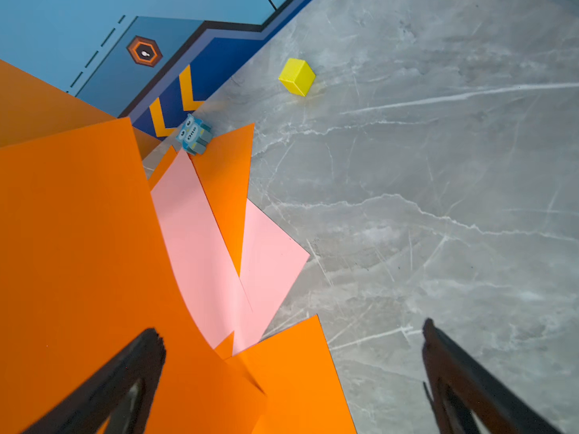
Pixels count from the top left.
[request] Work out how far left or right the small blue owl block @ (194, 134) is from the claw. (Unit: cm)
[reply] Left by 16.1 centimeters
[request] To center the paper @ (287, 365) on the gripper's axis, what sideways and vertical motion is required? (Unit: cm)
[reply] Left by 0.5 centimeters, then down by 17.0 centimeters
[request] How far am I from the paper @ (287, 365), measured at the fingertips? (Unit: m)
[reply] 0.197 meters
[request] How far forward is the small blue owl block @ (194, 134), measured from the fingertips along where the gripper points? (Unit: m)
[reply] 0.364 meters
